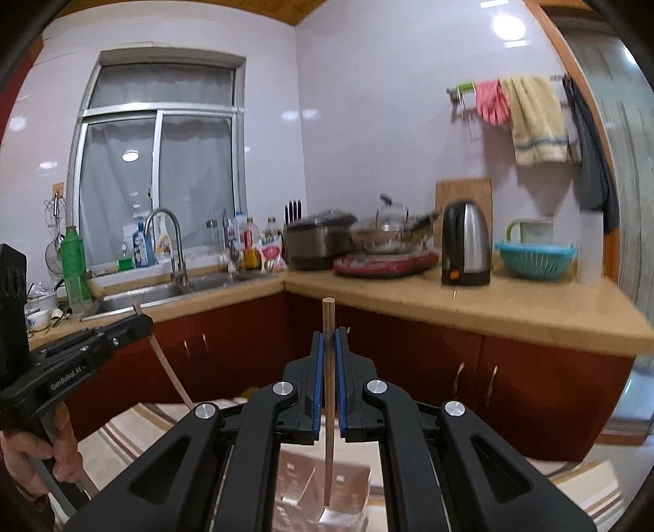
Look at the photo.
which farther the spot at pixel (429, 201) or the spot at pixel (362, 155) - the spot at pixel (362, 155)
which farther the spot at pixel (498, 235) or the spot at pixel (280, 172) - the spot at pixel (280, 172)
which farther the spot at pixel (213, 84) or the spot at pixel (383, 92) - the spot at pixel (213, 84)
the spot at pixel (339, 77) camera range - 1.23 m
